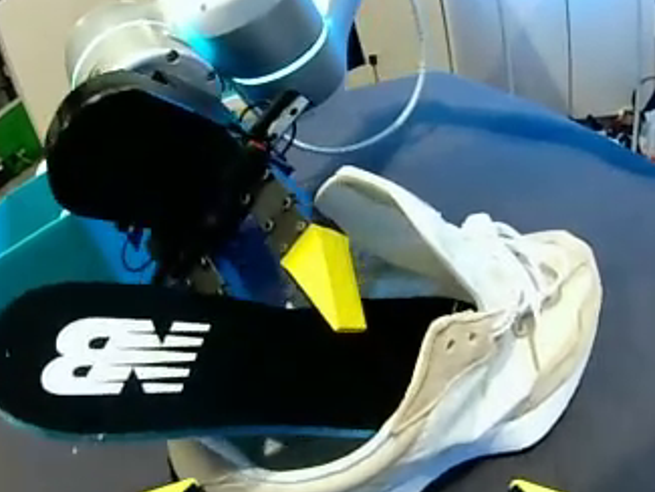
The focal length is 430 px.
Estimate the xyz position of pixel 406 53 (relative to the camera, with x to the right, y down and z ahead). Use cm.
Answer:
(37.3, -99.2, 198.7)

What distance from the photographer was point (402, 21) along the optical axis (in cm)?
189.9

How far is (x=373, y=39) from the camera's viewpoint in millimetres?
1938

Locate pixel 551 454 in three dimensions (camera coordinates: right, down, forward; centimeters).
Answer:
(12.7, 11.4, 19.5)

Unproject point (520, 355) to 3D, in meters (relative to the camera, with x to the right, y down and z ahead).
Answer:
(0.097, 0.053, 0.193)

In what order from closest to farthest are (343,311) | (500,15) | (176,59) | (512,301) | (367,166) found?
(343,311)
(512,301)
(176,59)
(367,166)
(500,15)

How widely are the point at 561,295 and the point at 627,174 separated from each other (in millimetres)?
334

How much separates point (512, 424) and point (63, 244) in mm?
374

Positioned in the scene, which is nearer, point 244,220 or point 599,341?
point 244,220

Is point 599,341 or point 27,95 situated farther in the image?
point 27,95

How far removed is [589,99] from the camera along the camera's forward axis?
2.241 metres

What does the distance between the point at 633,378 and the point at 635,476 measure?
0.073 meters

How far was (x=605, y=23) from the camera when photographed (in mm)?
1945

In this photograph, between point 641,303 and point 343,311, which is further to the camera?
point 641,303

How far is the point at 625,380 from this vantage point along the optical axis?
21.8 cm

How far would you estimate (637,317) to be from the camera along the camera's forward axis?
255 millimetres

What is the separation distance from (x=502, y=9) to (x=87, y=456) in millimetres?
2409

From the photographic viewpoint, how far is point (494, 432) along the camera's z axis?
0.188 metres

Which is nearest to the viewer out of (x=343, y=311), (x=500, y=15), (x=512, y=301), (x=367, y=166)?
(x=343, y=311)

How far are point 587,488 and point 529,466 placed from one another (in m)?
0.038

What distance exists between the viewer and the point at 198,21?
0.827 feet

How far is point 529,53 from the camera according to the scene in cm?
203.9

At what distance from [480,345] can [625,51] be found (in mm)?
2942
